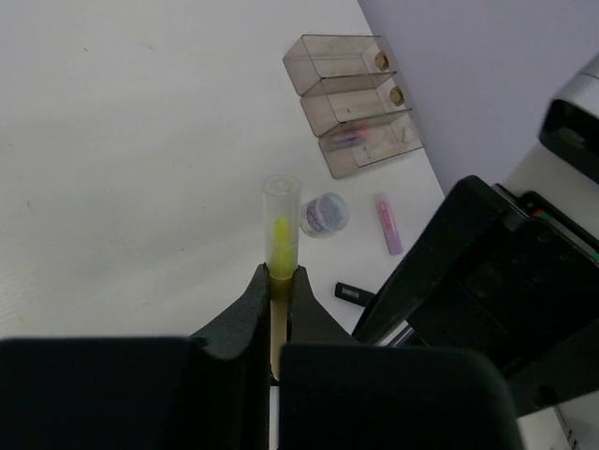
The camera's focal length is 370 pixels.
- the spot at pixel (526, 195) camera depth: 15.1 cm
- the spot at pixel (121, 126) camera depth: 44.4 cm
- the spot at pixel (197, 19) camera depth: 54.8 cm
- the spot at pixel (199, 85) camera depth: 52.3 cm
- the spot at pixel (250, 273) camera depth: 49.8 cm
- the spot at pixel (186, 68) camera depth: 51.7 cm
